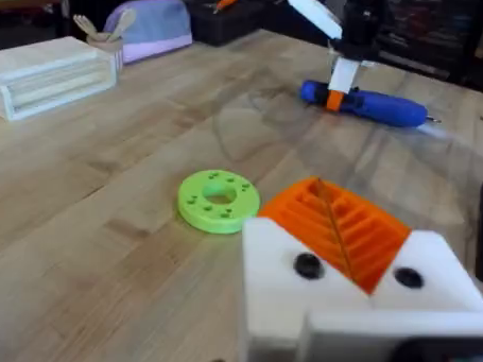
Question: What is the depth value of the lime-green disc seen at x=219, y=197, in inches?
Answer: Its depth is about 17.3 in.

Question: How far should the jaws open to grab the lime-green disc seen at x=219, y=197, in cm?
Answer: Approximately 8.8 cm.

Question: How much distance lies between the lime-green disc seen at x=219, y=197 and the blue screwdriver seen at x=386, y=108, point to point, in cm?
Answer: It comes to 37.4 cm.

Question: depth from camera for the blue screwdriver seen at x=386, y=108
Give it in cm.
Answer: Maybe 64.7 cm.

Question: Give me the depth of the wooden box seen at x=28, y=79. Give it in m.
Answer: That's 0.545 m.

